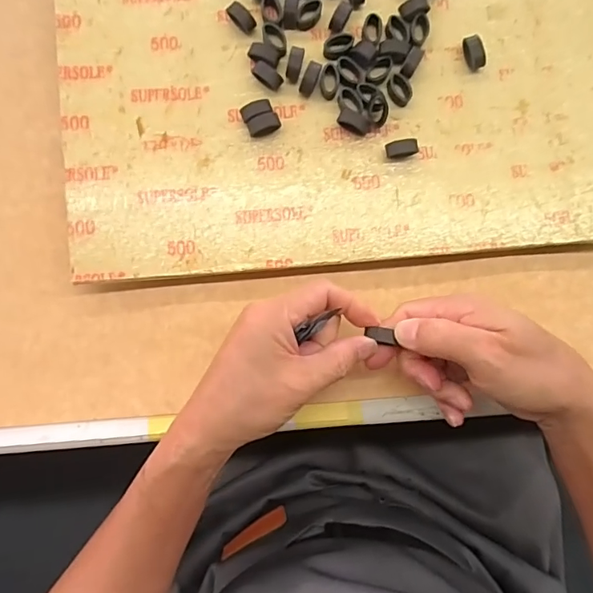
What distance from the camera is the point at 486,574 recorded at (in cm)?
42.7

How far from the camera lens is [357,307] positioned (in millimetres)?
297

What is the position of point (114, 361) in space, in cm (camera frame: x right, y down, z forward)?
(-12.7, 4.5, 33.6)

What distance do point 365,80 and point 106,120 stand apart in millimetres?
182

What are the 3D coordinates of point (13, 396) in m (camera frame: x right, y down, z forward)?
(-0.195, 0.069, 0.332)

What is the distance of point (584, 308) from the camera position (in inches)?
13.46

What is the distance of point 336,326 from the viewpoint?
304 millimetres

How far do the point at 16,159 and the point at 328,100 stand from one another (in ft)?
0.75

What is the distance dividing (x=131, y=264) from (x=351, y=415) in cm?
18.3

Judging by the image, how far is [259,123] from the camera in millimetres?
329

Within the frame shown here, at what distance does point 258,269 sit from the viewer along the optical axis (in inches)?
13.10

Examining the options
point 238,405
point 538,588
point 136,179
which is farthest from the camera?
point 538,588

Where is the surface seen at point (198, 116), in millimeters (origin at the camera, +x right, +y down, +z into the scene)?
(-69, -126, 337)

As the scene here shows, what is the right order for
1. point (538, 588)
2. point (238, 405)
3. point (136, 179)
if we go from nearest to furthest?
point (238, 405) → point (136, 179) → point (538, 588)

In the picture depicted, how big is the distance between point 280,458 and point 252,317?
10.68 inches

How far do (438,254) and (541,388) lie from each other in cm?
11.2

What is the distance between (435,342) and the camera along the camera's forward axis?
10.87 inches

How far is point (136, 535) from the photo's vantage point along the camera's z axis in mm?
276

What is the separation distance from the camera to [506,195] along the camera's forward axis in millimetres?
338

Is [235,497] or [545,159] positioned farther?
[235,497]

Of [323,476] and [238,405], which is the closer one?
[238,405]

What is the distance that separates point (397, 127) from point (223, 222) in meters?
0.14
